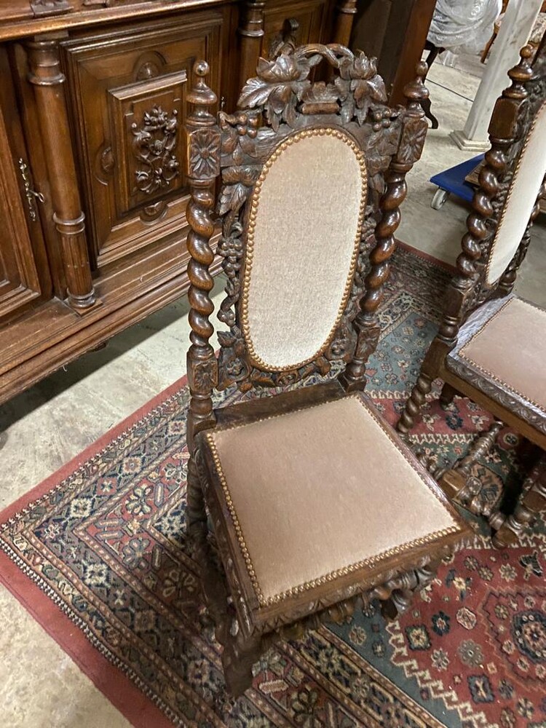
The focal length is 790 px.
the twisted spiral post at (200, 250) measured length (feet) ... 2.2
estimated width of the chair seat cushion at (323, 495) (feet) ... 1.5
